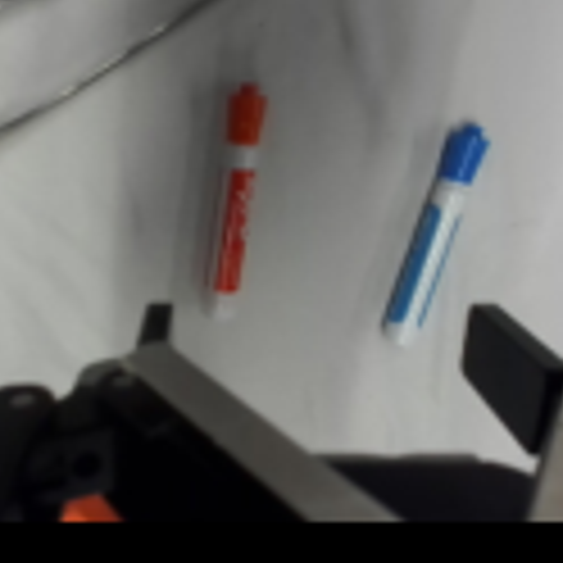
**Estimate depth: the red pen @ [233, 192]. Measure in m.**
0.267m

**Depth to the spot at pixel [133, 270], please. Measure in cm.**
28.3cm

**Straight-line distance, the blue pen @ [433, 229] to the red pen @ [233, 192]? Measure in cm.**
10.6cm

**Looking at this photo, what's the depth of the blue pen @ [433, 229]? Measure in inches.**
11.6in

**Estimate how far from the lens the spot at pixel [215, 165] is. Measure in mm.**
273mm

